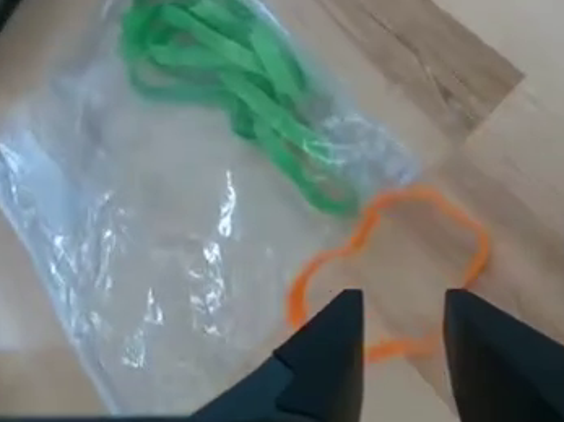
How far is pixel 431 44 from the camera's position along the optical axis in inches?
6.63

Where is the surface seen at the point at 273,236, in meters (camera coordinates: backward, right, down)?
(-0.188, -0.002, 0.009)

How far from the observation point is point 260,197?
193 mm

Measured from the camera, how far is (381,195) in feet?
0.556

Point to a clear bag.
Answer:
(155, 279)

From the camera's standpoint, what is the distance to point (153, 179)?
8.69 inches

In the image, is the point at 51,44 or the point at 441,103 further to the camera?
the point at 51,44

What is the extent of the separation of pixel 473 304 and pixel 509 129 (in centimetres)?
8.1

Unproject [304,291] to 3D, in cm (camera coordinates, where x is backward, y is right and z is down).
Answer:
(-17.9, 0.8, 2.7)

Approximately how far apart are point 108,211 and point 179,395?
8.2 cm

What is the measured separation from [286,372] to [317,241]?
11.2 centimetres

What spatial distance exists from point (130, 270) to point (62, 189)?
0.056 metres

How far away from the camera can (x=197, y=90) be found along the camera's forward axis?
0.690 ft

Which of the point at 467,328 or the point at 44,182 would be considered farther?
the point at 44,182

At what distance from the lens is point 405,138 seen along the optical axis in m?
0.168

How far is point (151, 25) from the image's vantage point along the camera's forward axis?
219 millimetres

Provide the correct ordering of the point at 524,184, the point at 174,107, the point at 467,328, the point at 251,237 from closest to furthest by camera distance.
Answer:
1. the point at 467,328
2. the point at 524,184
3. the point at 251,237
4. the point at 174,107

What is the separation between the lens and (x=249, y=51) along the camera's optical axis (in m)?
0.191
